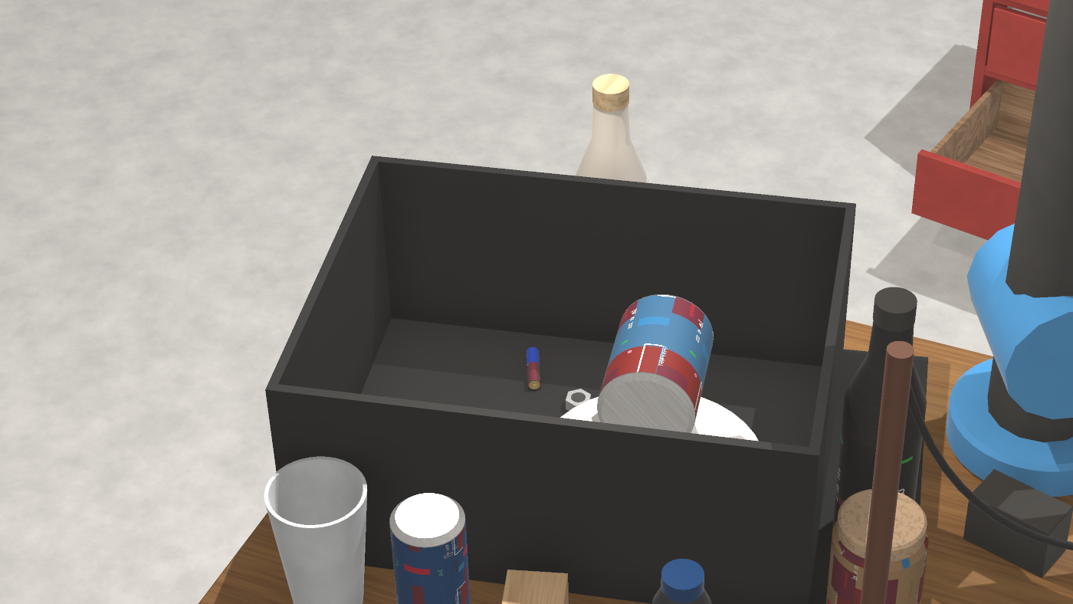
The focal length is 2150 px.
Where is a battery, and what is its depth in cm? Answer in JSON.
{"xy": [533, 368], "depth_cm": 180.6}
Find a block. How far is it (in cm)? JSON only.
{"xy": [1022, 512], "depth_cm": 161.1}
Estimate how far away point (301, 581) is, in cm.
156.9
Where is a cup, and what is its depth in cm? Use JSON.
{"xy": [324, 548], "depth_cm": 153.9}
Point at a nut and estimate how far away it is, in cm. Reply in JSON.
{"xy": [575, 398], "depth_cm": 178.5}
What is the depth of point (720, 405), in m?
1.75
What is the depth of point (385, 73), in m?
3.59
